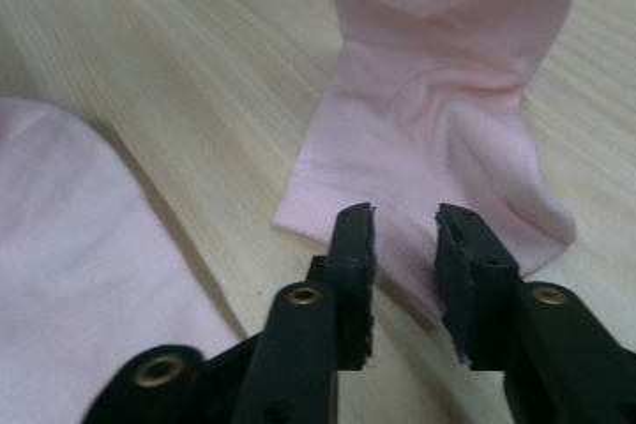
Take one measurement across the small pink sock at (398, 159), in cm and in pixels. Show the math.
Physical size ≈ 7.5 cm
Opposite edges: (297, 159), (536, 159)
Apparent size = 536 - 297 = 239 px
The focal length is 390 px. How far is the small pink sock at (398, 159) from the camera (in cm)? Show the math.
Depth = focal length · physical size / apparent size = 390 · 7.5 / 239 = 12.2 cm
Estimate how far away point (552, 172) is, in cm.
12.7
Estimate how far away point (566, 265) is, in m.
0.12
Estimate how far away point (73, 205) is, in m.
0.13
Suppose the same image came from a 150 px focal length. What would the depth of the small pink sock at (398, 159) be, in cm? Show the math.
Depth = focal length · physical size / apparent size = 150 · 7.5 / 239 = 4.7 cm
